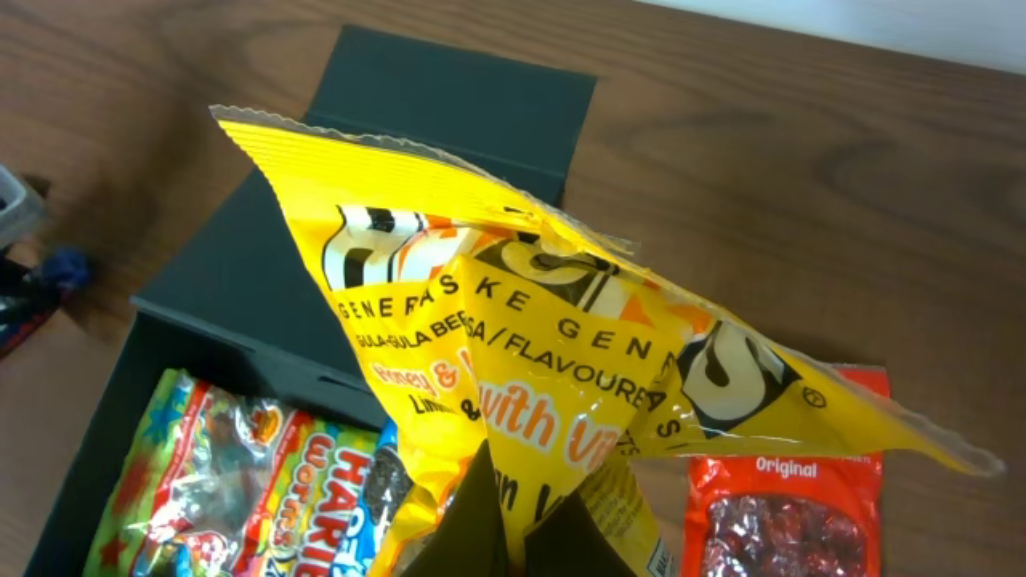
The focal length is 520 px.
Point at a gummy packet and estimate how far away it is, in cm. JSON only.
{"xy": [781, 520], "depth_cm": 27.2}
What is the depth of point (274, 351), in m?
0.273
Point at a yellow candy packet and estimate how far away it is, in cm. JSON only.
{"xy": [536, 350], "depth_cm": 8.5}
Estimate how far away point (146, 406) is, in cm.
31.0
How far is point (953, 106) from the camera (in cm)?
32.9
